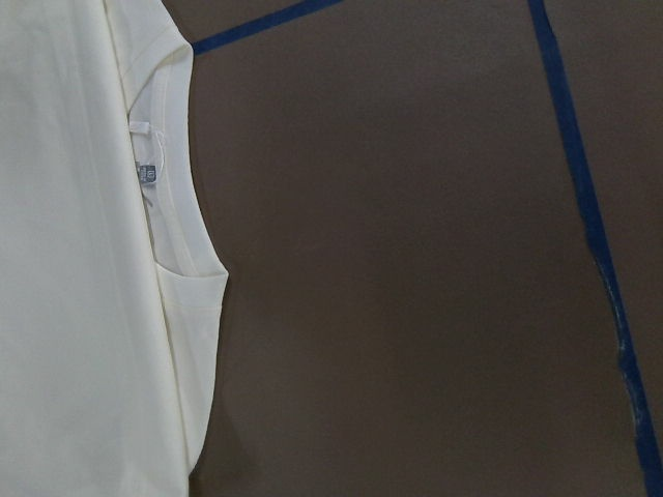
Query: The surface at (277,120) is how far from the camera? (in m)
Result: The camera's distance to the surface at (277,120) comes out to 0.322 metres.
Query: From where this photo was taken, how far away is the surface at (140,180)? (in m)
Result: The surface at (140,180) is at a depth of 0.343 metres.
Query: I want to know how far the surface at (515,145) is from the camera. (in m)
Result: The surface at (515,145) has a depth from the camera of 0.278 metres.
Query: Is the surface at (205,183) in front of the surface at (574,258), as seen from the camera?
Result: No.
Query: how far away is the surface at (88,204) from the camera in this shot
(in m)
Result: The distance between the lens and the surface at (88,204) is 0.354 metres.
